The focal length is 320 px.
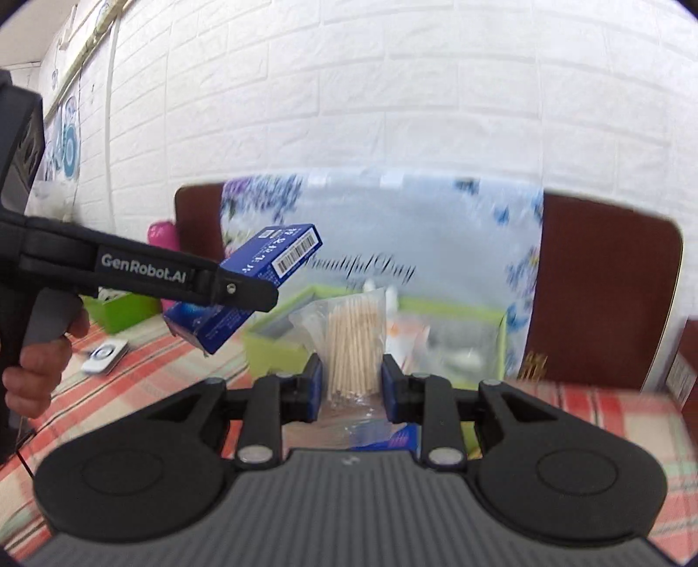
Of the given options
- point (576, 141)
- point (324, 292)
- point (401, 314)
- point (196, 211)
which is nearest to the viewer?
point (576, 141)

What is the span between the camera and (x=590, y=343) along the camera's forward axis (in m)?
0.326

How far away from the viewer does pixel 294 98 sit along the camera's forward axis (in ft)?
1.395

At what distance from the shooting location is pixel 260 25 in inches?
15.89

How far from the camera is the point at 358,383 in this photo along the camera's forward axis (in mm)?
124

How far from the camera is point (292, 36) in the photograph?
390mm

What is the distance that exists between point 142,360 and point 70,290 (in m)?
0.408

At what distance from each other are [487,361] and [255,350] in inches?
10.18

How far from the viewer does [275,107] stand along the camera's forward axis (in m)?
0.443

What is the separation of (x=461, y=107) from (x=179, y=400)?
40.4 cm

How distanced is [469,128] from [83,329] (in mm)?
412

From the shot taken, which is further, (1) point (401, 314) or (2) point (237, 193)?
(2) point (237, 193)

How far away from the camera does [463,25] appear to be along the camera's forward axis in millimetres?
295

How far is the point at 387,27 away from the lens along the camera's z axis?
0.335 m

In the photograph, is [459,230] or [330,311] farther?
[459,230]

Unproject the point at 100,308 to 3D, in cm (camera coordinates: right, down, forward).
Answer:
(-48.6, 5.1, 49.3)

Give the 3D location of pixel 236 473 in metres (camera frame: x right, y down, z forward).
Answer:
(-0.021, 0.037, 0.051)
